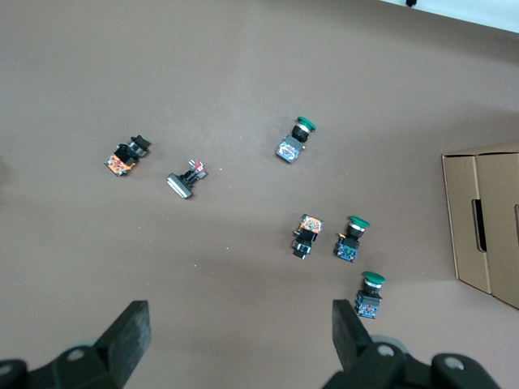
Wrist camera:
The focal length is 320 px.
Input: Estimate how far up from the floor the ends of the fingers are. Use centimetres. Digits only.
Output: 42
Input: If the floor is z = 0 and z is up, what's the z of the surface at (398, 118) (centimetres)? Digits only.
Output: 0
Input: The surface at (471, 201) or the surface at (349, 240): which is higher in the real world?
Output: surface at (471, 201)
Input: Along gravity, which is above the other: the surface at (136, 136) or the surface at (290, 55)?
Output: surface at (136, 136)
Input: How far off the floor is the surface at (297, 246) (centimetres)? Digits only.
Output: 2
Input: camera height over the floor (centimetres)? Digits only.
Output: 57
